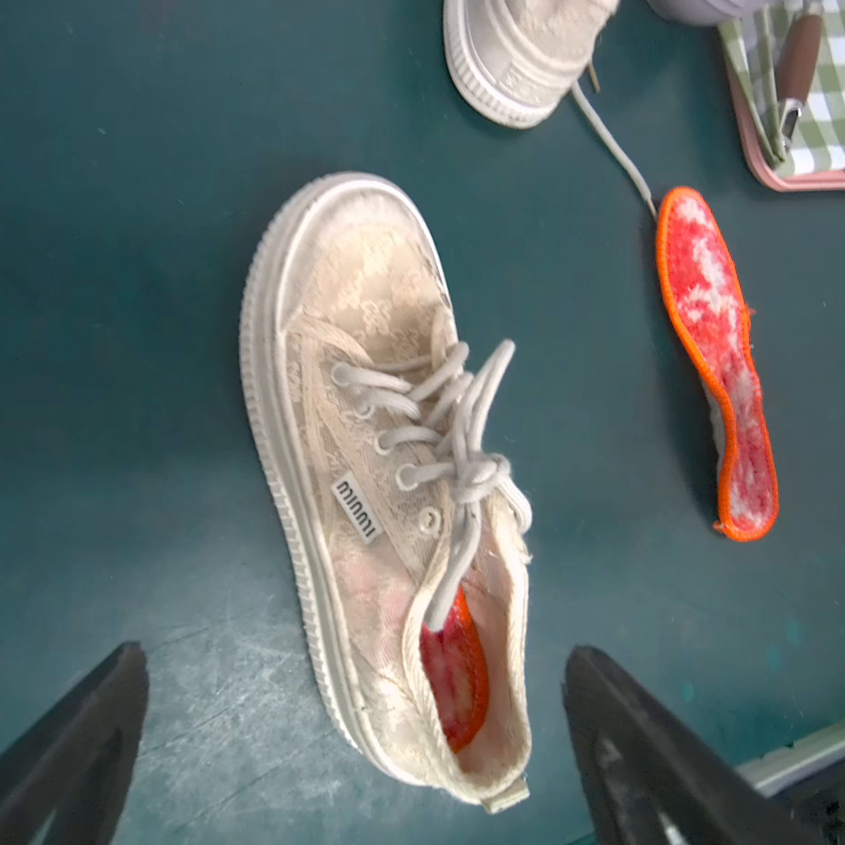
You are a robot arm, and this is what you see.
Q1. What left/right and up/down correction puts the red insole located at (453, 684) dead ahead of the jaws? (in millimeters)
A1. Adjust 37 mm right and 86 mm down.

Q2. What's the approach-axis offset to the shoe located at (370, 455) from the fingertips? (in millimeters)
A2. Around 85 mm forward.

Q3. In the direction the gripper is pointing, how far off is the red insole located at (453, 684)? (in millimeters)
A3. 59 mm more.

